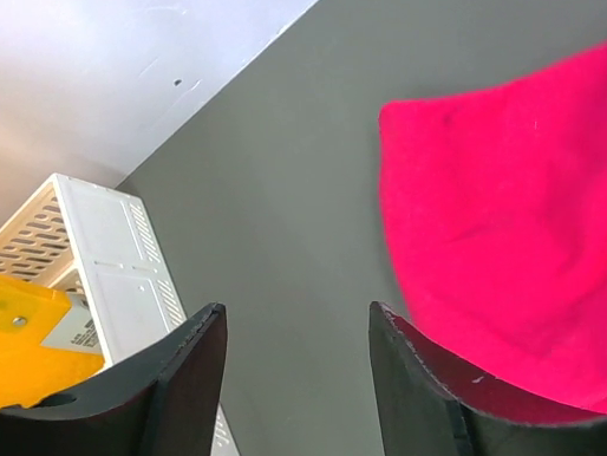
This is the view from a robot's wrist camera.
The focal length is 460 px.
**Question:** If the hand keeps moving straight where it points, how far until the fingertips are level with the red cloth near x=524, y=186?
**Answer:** 11.9 centimeters.

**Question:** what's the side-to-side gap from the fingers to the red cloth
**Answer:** Right 13.0 centimeters.

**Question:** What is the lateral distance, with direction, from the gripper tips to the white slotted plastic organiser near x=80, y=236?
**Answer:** Left 15.9 centimeters.

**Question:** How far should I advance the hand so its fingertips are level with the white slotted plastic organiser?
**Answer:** 14.5 centimeters.

